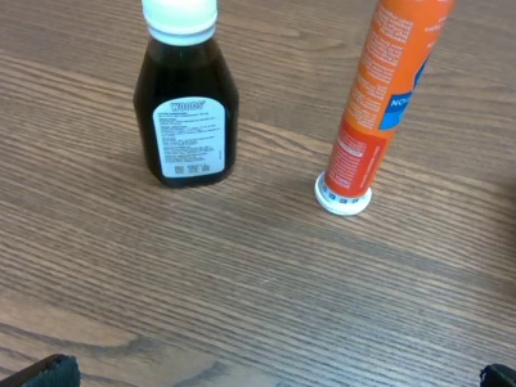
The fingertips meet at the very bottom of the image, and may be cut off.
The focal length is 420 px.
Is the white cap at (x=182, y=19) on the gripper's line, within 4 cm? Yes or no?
no
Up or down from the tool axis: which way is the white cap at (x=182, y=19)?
up
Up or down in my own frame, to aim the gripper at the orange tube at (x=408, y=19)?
up
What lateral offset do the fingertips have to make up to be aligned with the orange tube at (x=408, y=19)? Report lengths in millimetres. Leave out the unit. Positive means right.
49
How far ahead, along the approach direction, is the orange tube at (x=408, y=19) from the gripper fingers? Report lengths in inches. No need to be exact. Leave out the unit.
4
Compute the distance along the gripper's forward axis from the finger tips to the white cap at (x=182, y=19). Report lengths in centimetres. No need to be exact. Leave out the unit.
12
